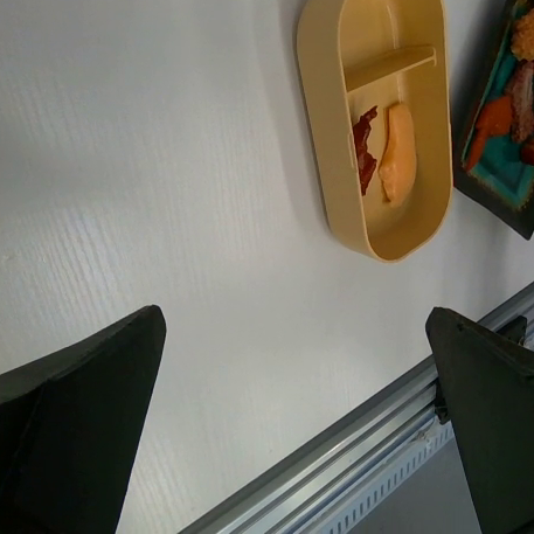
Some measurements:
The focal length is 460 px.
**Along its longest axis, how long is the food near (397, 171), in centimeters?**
Roughly 8 cm at its longest.

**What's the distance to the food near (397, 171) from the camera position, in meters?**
Close to 0.35 m.

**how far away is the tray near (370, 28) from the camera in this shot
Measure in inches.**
That's 12 in.

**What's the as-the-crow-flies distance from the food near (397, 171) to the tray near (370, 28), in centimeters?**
Somewhere around 10 cm.

